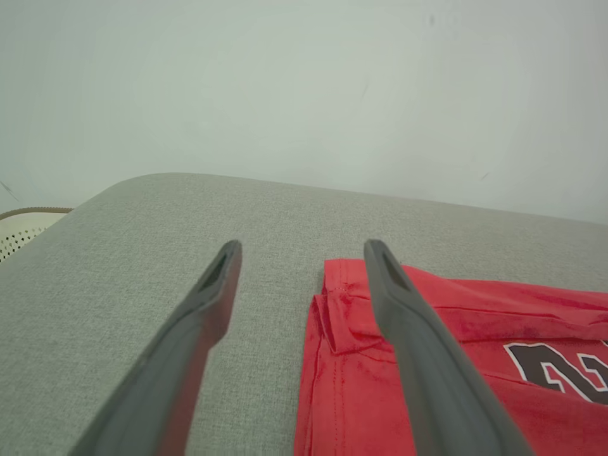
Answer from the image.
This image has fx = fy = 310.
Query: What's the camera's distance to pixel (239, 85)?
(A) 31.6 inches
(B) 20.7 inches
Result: B
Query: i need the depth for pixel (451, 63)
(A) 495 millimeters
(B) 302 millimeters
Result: A
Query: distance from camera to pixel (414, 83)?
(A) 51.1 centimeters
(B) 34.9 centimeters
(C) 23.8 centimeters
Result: A
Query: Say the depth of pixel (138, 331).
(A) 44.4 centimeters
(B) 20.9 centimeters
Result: B
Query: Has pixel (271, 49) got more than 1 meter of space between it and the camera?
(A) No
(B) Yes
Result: A
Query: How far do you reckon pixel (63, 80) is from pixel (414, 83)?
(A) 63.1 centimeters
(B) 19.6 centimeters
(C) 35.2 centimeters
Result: A
